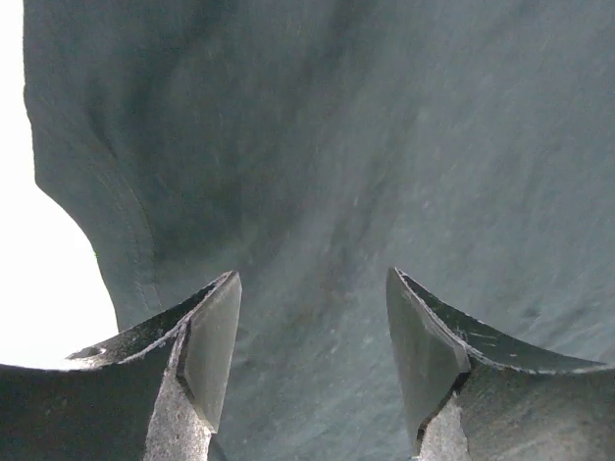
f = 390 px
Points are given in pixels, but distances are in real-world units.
As the crow flies, pixel (333,59) to pixel (68,188) is 12.3 cm.
Pixel (46,314) lies at roughly 17.2 cm from the camera.
Seen from the camera, pixel (239,47) lies at a depth of 15.5 cm.
In terms of distance to the camera, between pixel (169,401) and pixel (333,59) the larger belongs to pixel (333,59).
